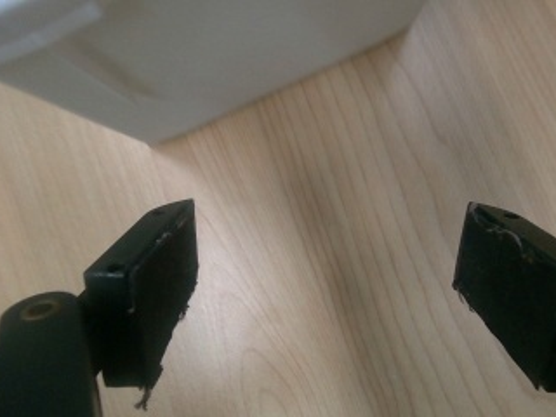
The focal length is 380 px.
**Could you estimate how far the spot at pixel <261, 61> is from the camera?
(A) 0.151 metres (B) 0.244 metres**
A

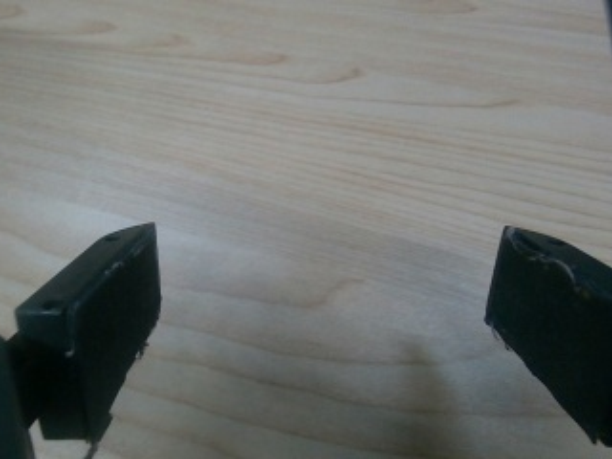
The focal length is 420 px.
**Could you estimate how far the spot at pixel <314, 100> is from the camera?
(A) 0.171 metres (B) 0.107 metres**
A

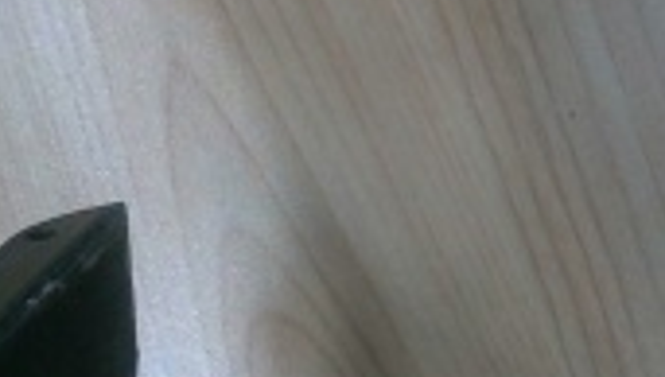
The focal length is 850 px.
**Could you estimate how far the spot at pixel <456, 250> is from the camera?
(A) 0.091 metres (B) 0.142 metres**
B

